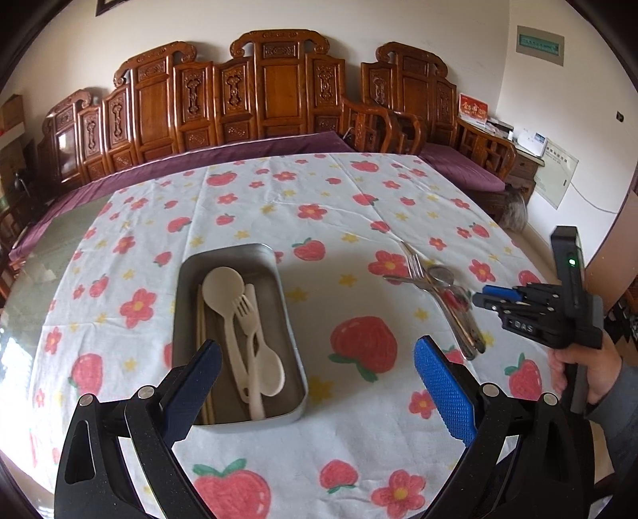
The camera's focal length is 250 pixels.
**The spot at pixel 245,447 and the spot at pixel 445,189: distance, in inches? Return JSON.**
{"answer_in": 27.2}

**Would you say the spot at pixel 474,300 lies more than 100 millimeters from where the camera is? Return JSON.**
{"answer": true}

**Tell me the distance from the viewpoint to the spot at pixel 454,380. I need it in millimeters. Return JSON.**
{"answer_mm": 76}

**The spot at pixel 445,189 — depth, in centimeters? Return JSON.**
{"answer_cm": 57.6}

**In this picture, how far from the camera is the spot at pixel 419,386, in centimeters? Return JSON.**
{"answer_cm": 23.7}

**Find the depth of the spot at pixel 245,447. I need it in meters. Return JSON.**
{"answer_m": 0.186}

